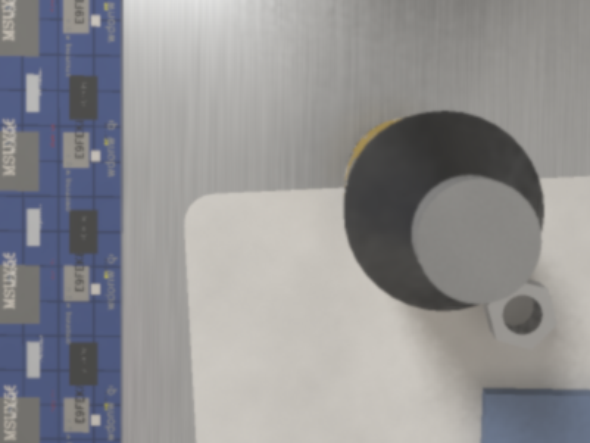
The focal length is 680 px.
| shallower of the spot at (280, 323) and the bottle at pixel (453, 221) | the bottle at pixel (453, 221) |
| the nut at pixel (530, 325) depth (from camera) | 14 inches |
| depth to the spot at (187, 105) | 14 inches |
